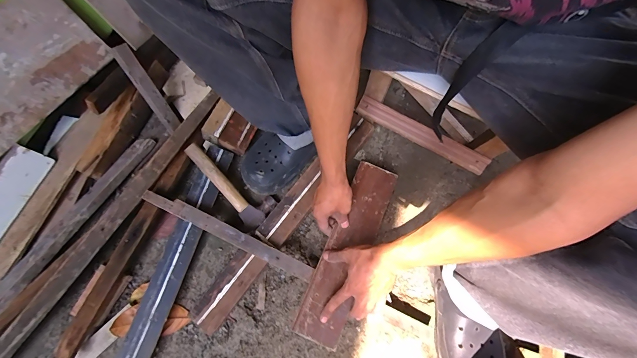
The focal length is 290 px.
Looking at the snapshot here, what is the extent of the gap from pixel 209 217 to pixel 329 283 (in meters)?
0.262

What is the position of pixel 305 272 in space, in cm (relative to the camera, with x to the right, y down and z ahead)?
(-2.5, 17.6, 54.5)

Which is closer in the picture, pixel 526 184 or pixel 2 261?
pixel 526 184

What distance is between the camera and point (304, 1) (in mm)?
285

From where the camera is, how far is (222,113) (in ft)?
2.072

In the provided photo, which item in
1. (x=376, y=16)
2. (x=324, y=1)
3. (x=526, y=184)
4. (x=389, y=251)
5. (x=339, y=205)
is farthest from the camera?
(x=339, y=205)

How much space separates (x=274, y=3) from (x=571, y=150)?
1.009ft

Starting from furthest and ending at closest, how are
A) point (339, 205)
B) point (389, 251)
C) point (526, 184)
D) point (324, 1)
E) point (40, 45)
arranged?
1. point (40, 45)
2. point (339, 205)
3. point (389, 251)
4. point (324, 1)
5. point (526, 184)

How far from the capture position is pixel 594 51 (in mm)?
277

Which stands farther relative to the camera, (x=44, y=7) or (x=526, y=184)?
(x=44, y=7)

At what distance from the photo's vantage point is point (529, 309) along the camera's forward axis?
1.230 feet

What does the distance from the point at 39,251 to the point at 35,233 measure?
4.6cm

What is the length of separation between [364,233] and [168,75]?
0.600 meters

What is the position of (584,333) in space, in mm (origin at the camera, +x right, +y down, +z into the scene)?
(284, 165, 310)

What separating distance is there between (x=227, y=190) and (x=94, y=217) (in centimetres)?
28.1

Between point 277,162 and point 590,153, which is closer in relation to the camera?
point 590,153

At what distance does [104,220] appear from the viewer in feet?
1.800

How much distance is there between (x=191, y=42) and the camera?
346mm

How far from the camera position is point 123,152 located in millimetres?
643

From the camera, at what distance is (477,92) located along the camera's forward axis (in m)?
0.374

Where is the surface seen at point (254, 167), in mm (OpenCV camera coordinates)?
(-134, -25, 609)

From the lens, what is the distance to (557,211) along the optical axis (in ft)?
0.758

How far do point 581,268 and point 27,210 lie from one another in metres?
0.874
